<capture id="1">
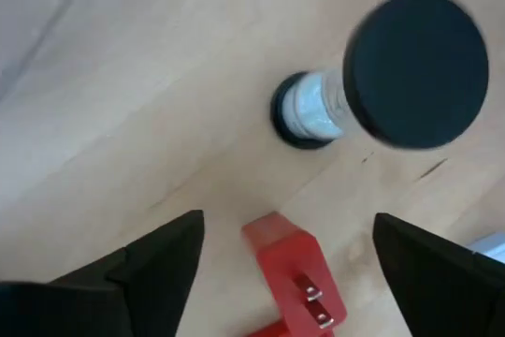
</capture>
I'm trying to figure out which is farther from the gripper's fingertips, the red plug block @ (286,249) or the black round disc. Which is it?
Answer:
the black round disc
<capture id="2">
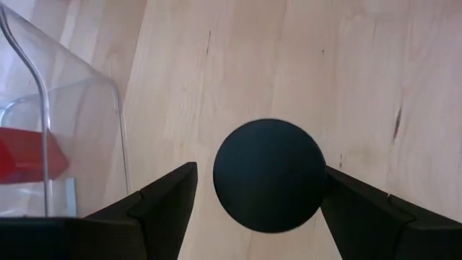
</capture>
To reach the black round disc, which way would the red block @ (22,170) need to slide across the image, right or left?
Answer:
right
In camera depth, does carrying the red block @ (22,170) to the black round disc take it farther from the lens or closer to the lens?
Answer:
closer
